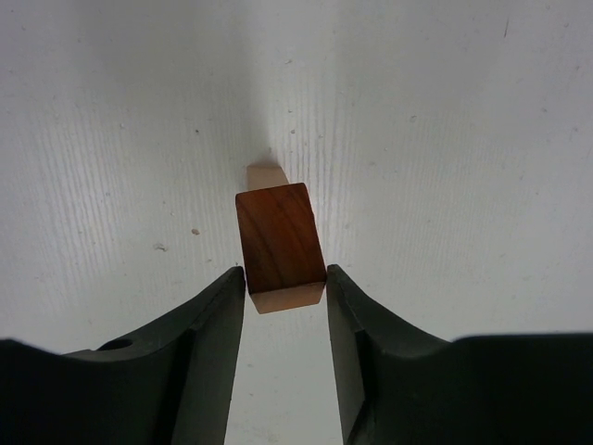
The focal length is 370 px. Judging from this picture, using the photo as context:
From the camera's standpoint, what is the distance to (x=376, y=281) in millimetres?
301

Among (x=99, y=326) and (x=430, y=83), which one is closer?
(x=430, y=83)

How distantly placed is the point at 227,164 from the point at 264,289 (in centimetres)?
12.9

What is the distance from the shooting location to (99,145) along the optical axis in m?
0.232

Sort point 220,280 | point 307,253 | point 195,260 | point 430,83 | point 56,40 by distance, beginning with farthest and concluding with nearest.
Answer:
point 195,260
point 430,83
point 56,40
point 307,253
point 220,280

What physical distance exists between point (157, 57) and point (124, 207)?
0.100 meters

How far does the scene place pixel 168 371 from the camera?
62mm

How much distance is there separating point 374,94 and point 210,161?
11.9 centimetres

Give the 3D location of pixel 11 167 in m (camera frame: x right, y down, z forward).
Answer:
(-0.182, -0.037, 0.230)

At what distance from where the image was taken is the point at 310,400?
339mm

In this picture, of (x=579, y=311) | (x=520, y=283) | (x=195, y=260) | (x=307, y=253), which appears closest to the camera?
(x=307, y=253)

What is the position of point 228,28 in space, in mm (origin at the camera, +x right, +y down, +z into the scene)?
(-42, -118, 218)

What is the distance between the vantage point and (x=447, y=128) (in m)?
0.260

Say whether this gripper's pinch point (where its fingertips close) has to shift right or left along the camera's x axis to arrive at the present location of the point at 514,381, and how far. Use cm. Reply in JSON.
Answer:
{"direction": "right", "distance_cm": 2.4}

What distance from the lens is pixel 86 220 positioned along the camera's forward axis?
0.249 m

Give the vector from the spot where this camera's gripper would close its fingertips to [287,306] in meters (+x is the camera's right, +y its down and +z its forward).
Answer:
(0.001, 0.017, 0.013)

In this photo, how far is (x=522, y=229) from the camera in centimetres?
30.1

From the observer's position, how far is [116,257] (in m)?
0.261

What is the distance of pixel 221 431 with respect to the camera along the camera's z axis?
102 millimetres

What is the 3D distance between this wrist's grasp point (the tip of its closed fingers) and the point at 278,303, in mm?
16

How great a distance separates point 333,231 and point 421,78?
0.122 m

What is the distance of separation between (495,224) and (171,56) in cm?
26.9

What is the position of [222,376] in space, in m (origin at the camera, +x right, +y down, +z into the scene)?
(-0.021, 0.043, 0.103)

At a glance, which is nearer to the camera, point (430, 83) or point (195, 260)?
point (430, 83)

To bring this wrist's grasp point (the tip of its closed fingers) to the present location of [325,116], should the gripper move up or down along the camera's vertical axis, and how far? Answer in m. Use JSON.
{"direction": "up", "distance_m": 0.092}

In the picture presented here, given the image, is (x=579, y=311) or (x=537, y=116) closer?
(x=537, y=116)
